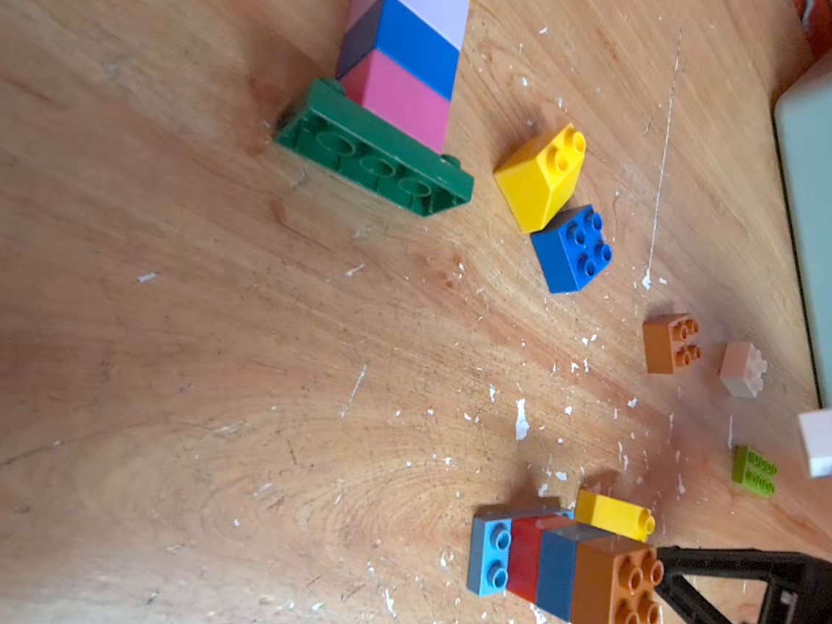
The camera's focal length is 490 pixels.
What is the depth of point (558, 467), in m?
0.27
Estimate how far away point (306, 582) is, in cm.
17.9
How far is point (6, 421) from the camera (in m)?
0.13
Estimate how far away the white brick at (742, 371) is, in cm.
37.6
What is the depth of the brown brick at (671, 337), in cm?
29.6
